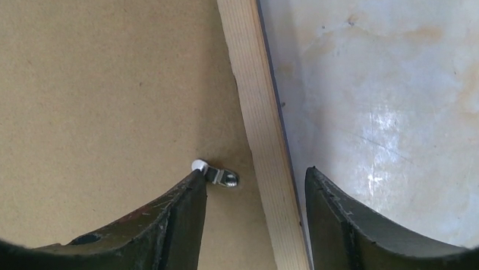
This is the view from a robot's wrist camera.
Question: How far to the side of the end effector does the metal clip seen at (222, 176) lie?
Answer: left by 1.6 cm

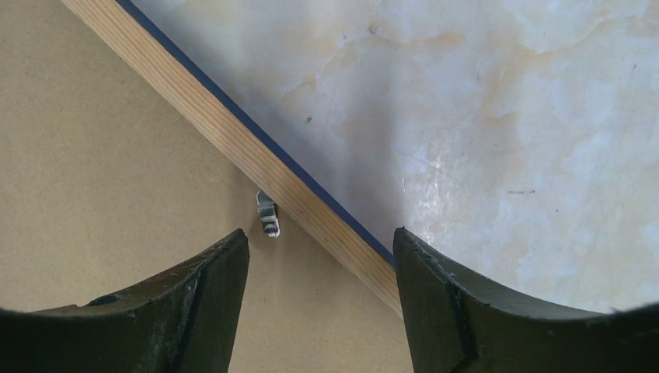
Question: How far to the side of the end effector does the metal clip lie?
a) left by 2.6 cm
b) right by 2.6 cm
Answer: a

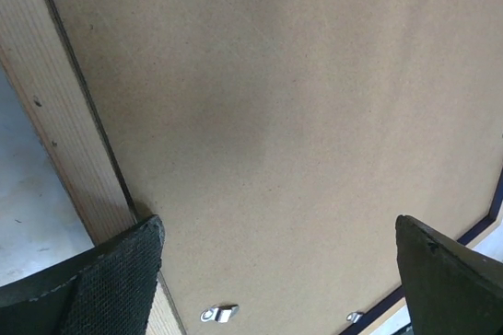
Question: How far to the side of the end effector does the small metal clip seen at (216, 313) lie?
a) left by 3.2 cm
b) right by 3.2 cm
Answer: a

